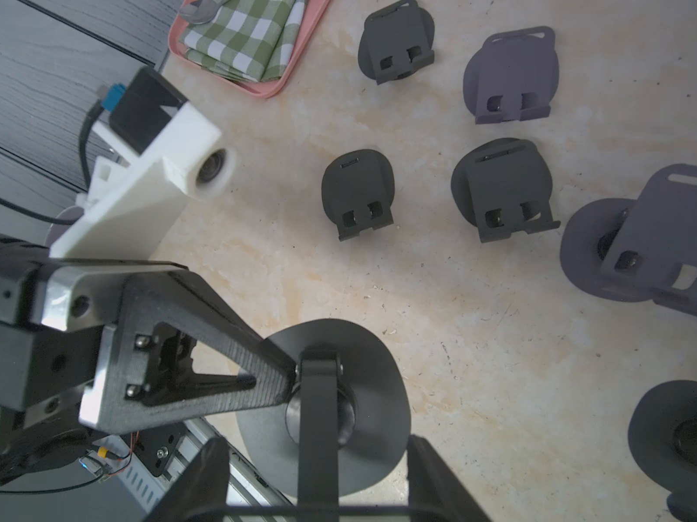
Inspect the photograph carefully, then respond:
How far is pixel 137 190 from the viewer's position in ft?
0.378

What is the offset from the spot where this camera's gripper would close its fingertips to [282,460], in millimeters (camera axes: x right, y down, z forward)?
(-23, 33, 41)

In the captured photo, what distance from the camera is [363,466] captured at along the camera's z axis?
0.134 metres

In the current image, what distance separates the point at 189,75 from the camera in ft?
1.379

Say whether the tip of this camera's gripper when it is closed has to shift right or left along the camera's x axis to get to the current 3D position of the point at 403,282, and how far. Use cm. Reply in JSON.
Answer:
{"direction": "right", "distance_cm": 6.4}

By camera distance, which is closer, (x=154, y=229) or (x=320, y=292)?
(x=154, y=229)

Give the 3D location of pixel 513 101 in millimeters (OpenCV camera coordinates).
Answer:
(149, -136, 293)

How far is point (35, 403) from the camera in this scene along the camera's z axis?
0.088 m

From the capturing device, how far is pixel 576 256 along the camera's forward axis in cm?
28.0

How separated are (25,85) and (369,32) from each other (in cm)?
54.7

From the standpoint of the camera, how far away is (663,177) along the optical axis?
21.0cm

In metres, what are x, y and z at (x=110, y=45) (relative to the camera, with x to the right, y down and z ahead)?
(-0.382, -0.322, 0.449)

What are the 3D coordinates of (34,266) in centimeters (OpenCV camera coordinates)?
(-10.8, 0.2, 9.0)

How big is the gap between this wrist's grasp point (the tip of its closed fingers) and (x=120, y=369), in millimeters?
87

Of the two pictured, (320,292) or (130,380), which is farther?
(320,292)

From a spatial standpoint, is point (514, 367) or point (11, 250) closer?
point (11, 250)

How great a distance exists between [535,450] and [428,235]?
0.201m

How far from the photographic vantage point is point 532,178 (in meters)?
0.279

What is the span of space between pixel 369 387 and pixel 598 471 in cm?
25.4

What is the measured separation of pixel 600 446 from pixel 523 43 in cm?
33.4

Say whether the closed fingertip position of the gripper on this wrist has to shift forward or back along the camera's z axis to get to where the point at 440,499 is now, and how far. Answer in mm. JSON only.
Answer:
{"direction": "back", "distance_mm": 24}

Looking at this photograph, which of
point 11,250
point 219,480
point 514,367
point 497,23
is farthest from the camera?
point 497,23

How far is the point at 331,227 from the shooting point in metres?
0.338

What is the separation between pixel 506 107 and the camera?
0.295 metres

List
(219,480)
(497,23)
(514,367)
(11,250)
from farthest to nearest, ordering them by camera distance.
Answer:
(497,23) → (514,367) → (11,250) → (219,480)

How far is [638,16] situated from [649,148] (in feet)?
0.369

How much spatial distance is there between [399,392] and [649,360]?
0.827 ft
